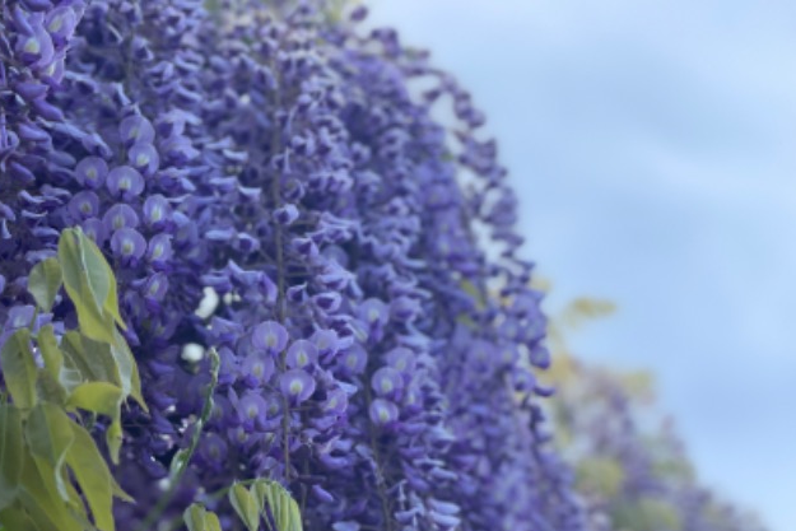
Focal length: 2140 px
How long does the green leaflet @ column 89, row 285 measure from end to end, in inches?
It's 2.4 in long.
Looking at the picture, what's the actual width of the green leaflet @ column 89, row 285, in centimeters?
About 2.4 cm across.
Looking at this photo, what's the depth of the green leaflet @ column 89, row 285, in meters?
Somewhere near 1.060 m.
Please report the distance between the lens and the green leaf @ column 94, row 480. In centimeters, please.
I'd say 100.0 cm.
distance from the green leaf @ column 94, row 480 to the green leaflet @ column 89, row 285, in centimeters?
My estimate is 11.2 cm.
